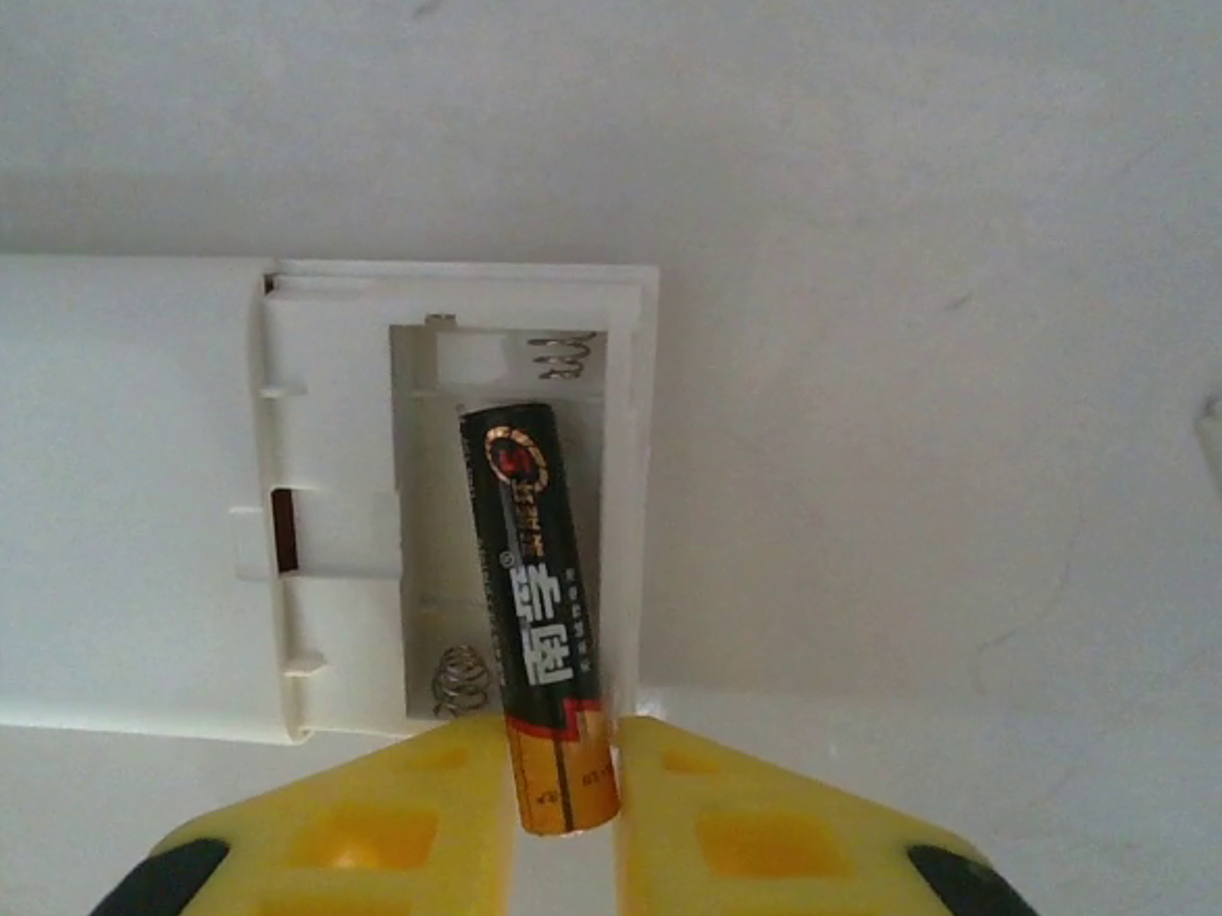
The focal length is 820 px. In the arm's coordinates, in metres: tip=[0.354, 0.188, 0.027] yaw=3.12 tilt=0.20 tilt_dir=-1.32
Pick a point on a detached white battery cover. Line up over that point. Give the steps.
Detached white battery cover: at (180, 504)
Spot straight below the gripper: (565, 754)
Error right in the image ~ -0.039 m
Error up in the image ~ 0.031 m
Image right, in the arm's axes = (cos(yaw), sin(yaw)) = (cos(3.12), sin(3.12)) = (-1.000, 0.022)
Image up, in the arm's axes = (-sin(yaw), cos(yaw)) = (-0.022, -1.000)
Move = error right * image right + error up * image up = -0.039 * (-1.000, 0.022) + 0.031 * (-0.022, -1.000) = (0.038, -0.032) m
Target = tip + move = (0.354, 0.188) + (0.038, -0.032) = (0.392, 0.156) m
Distance to move = sqrt(0.038**2 + (-0.032)**2) = 0.050 m
Lined up before moving (within 0.02 m)? 0.050 >= 0.02, so no
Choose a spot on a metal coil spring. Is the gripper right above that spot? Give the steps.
Metal coil spring: at (463, 679)
Spot straight below the gripper: (565, 754)
Error right in the image ~ -0.011 m
Error up in the image ~ 0.009 m
Image right, in the arm's axes = (cos(yaw), sin(yaw)) = (cos(3.12), sin(3.12)) = (-1.000, 0.022)
Image up, in the arm's axes = (-sin(yaw), cos(yaw)) = (-0.022, -1.000)
Move = error right * image right + error up * image up = -0.011 * (-1.000, 0.022) + 0.009 * (-0.022, -1.000) = (0.011, -0.009) m
Target = tip + move = (0.354, 0.188) + (0.011, -0.009) = (0.365, 0.179) m
Distance to move = sqrt(0.011**2 + (-0.009)**2) = 0.014 m
Lined up (within 0.02 m)? 0.014 < 0.02, so yes
